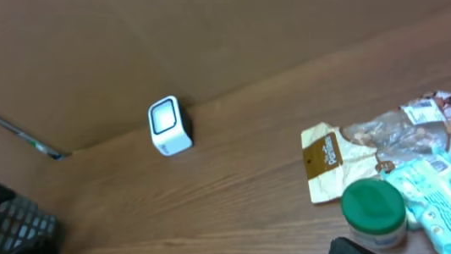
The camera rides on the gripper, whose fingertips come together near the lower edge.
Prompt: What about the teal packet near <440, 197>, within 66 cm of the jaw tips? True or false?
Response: True

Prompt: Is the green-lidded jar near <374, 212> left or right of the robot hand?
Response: I'm going with right.

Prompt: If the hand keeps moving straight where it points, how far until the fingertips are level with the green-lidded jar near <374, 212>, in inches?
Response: About 7.4 in along the axis.

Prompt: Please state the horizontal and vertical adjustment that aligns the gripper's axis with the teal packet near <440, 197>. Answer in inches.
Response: The alignment correction needed for the teal packet near <440, 197> in gripper coordinates is 11.2 in right and 4.5 in down.

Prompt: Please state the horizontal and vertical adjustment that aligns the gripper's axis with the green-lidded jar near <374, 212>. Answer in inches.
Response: It's 8.0 in right and 5.0 in down in the gripper's frame.

